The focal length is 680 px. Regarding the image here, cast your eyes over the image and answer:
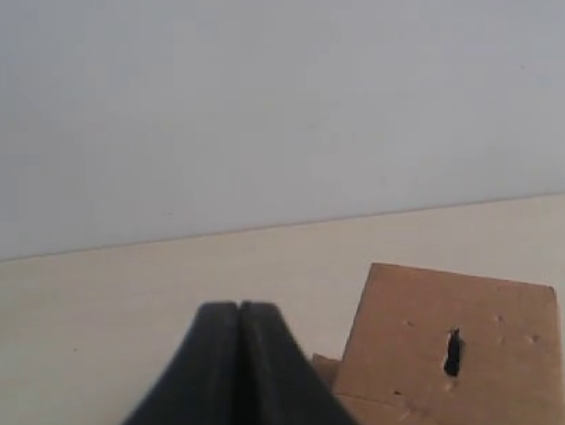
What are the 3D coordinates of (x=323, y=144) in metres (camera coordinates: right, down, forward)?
(0.046, -0.076, 0.765)

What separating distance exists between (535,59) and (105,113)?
458 millimetres

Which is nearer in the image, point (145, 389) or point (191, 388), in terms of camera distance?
point (191, 388)

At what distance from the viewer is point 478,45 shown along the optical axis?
721 millimetres

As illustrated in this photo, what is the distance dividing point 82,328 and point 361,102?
372 millimetres

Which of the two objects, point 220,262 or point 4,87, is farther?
point 220,262

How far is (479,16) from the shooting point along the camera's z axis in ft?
2.30

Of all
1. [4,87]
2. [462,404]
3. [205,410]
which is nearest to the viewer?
[205,410]

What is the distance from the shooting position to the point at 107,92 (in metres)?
0.69

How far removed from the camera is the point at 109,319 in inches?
27.05

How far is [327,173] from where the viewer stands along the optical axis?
31.10 inches

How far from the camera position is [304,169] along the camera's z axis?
781mm

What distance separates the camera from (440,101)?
0.76 meters

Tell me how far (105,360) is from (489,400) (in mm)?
355

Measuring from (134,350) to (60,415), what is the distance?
91 mm

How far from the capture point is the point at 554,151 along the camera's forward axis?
816 mm

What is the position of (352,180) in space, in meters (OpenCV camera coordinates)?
(0.081, -0.037, 0.800)

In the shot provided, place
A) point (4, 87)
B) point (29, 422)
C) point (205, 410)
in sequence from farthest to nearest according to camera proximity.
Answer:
point (4, 87) → point (29, 422) → point (205, 410)

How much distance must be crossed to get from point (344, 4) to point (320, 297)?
29.2cm

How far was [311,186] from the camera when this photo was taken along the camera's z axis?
797mm

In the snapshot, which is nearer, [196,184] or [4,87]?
[4,87]

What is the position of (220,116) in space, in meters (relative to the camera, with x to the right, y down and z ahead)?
(-0.066, -0.103, 0.725)

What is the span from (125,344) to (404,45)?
1.342 ft
